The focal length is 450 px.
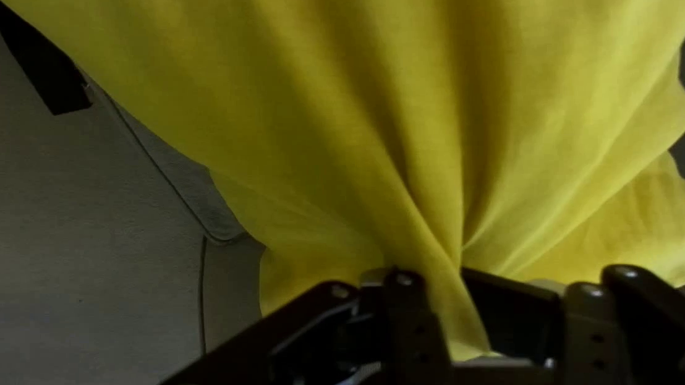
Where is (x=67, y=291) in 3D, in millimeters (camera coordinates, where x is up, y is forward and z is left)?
(-280, 1251, 774)

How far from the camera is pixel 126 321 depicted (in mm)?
1334

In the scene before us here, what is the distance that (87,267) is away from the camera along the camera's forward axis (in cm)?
121.7

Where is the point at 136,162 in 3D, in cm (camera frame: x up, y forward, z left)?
(7.1, 107.6, 49.3)

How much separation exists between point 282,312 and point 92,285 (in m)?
1.353

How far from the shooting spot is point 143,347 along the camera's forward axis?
1.397 m

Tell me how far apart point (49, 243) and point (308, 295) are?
129.8 centimetres

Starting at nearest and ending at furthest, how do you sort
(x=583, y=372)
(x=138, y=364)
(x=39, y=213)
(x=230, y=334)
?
(x=583, y=372) < (x=230, y=334) < (x=39, y=213) < (x=138, y=364)

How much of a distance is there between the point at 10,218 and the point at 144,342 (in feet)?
1.748

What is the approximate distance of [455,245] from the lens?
0.385 ft

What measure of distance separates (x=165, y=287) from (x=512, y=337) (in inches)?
52.25

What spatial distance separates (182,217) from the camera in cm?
116.7

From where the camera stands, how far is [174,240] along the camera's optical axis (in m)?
1.202

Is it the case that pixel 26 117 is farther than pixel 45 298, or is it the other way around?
pixel 45 298

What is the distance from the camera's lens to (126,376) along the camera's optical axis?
1459 millimetres

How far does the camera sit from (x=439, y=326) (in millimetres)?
100

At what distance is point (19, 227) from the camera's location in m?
1.132

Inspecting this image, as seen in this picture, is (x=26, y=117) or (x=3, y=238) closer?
(x=26, y=117)

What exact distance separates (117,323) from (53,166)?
20.90 inches

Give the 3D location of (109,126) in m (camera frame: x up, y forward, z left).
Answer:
(0.149, 1.026, 0.532)

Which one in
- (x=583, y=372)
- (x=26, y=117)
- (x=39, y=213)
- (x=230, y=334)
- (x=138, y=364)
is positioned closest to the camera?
(x=583, y=372)

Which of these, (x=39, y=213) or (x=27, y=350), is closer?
(x=39, y=213)

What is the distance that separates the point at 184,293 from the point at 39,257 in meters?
0.385
